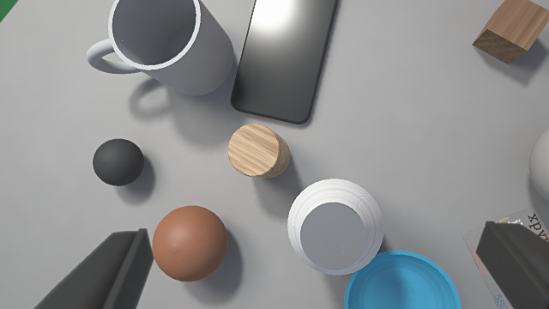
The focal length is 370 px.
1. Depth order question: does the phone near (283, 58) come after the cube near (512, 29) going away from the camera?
Yes
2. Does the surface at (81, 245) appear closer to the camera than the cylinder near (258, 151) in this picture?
No
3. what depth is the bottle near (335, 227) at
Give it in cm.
16.8
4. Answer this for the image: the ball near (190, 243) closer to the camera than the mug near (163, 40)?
Yes
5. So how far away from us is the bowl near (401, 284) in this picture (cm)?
27.7
